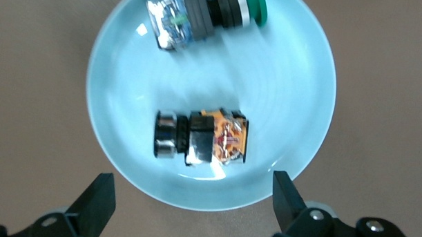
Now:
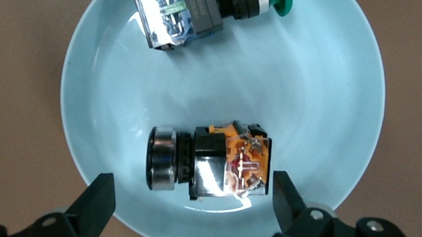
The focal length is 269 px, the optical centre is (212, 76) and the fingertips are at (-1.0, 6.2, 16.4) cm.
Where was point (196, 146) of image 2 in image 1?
[191, 125]
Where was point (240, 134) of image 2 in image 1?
[225, 117]
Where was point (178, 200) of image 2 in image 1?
[176, 166]
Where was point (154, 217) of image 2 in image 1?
[157, 182]
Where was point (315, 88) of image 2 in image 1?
[285, 82]
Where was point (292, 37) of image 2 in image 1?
[268, 43]
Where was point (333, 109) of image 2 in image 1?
[299, 100]
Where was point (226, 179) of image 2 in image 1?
[214, 150]
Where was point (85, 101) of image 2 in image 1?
[105, 89]
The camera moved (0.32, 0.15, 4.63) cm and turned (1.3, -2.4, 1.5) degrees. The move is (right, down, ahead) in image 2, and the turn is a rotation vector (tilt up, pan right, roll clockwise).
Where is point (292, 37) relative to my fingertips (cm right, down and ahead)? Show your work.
In image 1: (268, 43)
Lens distortion: small
With the camera's turn undone = (268, 43) rotated by (-1.3, 2.4, -1.5) degrees = (279, 47)
Disparity in x = 279 − 292 = -13 px
Pixels from centre = 279 − 212 = 67 px
Depth = (focal length × move right − pixels from centre × move ahead) / disparity = (269 × 0.32 − 67 × 4.63) / (-13) = (86.08 − 310.21) / (-13) = -224.13 / (-13) = 17.2 cm
Right of the camera = (x − centre x) × depth / focal length = (292 − 212) × 17.2 / 269 = 5.1 cm
Down from the camera = (y − centre y) × depth / focal length = (37 − 76) × 17.2 / 269 = -2.5 cm
Offset = (right, down, depth) − fingertips = (5.1, -2.5, 17.2) − (-1.0, 6.2, 16.4) = (6.1, -8.7, 0.8) cm
Would the fingertips close on that exact spot? no
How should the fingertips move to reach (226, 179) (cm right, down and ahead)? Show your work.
In image 1: (214, 150)
Lens distortion: small
With the camera's turn undone = (214, 150) rotated by (-1.3, 2.4, -1.5) degrees = (227, 156)
Disparity in y = 156 − 179 = -23 px
Pixels from centre = 156 − 76 = 80 px
Depth = (focal length × move down − pixels from centre × move ahead) / disparity = (269 × 0.15 − 80 × 4.63) / (-23) = (40.35 − 370.4) / (-23) = -330.05 / (-23) = 14.3 cm
Right of the camera = (x − centre x) × depth / focal length = (226 − 212) × 14.3 / 269 = 0.7 cm
Down from the camera = (y − centre y) × depth / focal length = (179 − 76) × 14.3 / 269 = 5.5 cm
Offset = (right, down, depth) − fingertips = (0.7, 5.5, 14.3) − (-1.0, 6.2, 16.4) = (1.7, -0.7, -2.1) cm
Would the fingertips close on that exact spot? yes
